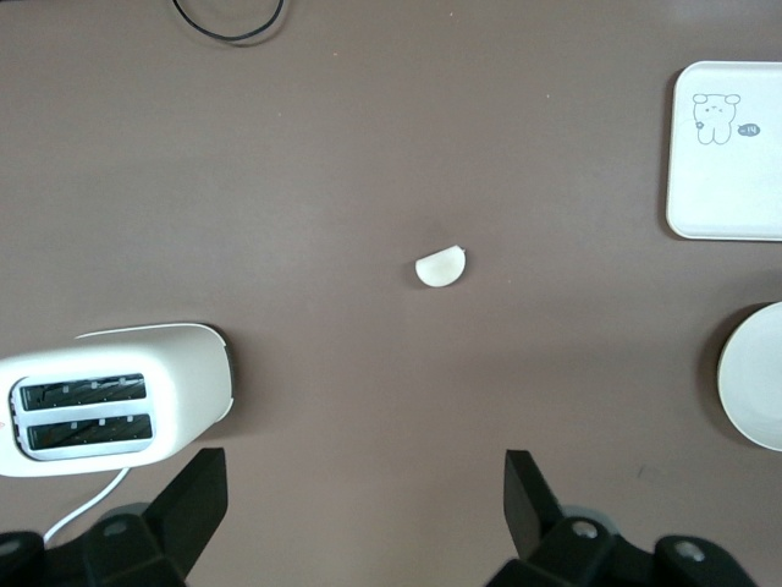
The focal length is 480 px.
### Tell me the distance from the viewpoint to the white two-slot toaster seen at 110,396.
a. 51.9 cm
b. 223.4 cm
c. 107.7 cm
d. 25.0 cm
a.

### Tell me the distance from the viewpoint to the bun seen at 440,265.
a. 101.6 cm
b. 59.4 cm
b.

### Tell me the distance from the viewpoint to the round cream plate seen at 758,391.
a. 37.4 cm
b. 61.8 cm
b.

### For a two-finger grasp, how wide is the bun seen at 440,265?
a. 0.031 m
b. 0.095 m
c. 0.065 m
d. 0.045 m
d.

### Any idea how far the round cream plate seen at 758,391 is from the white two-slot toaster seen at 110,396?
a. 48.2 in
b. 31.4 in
b.

